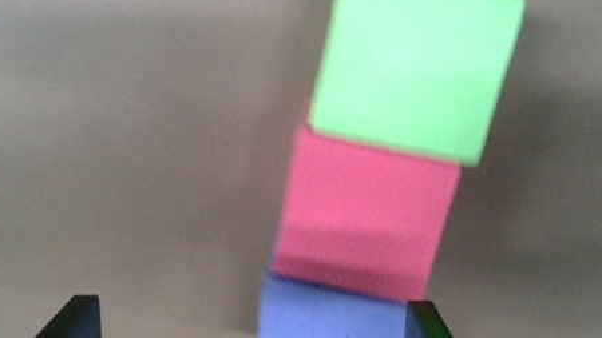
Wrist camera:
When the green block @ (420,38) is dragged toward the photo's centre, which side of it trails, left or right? Right
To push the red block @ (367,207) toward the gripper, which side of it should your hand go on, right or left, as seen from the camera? Right
